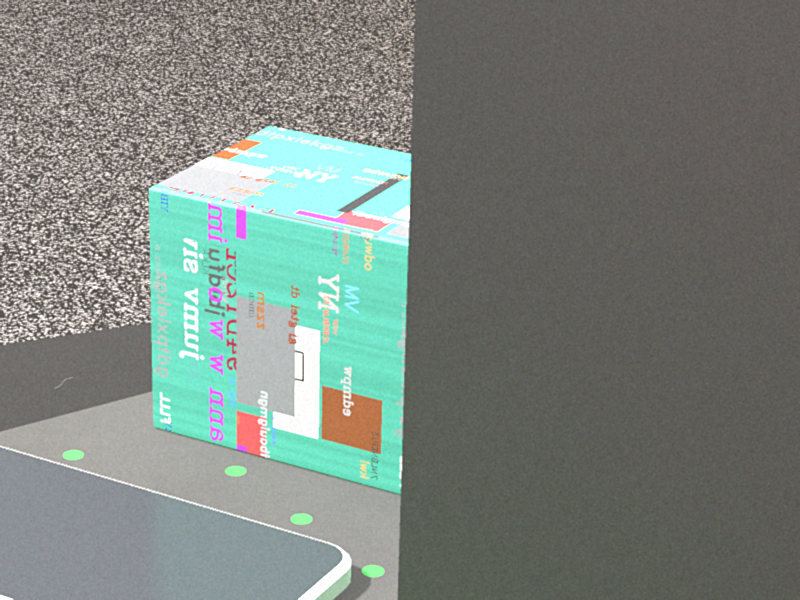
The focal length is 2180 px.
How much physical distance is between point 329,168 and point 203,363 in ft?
0.224

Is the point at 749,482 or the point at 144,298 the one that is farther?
the point at 144,298

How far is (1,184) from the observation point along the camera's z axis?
2984 millimetres

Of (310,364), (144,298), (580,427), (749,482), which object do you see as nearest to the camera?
(749,482)

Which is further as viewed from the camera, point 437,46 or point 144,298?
point 144,298

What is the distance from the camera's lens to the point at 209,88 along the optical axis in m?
3.410

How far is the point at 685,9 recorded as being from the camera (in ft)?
1.021

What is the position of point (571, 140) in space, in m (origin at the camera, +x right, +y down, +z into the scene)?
(0.027, -0.025, 0.341)

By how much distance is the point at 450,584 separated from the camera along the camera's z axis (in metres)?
0.399

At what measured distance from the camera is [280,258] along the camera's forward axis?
24.10 inches

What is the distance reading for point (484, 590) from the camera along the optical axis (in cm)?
38.9

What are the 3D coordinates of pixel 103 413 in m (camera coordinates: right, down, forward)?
(-0.090, 0.035, 0.665)

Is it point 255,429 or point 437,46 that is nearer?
point 437,46

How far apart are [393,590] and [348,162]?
0.463ft

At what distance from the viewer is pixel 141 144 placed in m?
3.155

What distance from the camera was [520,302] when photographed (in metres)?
0.362

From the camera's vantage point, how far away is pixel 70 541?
57.5 centimetres

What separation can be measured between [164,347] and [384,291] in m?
0.080

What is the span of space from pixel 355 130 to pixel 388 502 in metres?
2.641

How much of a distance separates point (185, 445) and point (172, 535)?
7.0 centimetres

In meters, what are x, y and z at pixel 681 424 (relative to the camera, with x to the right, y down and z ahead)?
(0.043, 0.019, 0.330)

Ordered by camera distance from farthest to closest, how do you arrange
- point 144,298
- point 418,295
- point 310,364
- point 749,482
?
point 144,298 → point 310,364 → point 418,295 → point 749,482
